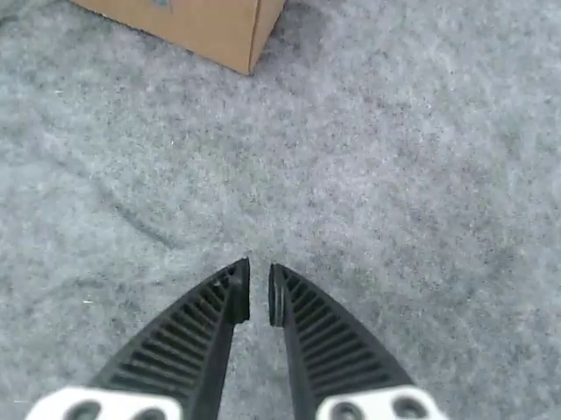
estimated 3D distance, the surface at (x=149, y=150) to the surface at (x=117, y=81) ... 0.035 m
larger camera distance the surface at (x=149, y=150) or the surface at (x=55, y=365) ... the surface at (x=149, y=150)
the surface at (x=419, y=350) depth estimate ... 0.153 m
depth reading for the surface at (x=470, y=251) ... 0.169 m
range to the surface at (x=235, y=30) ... 0.148 m
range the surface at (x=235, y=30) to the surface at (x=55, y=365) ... 0.134 m
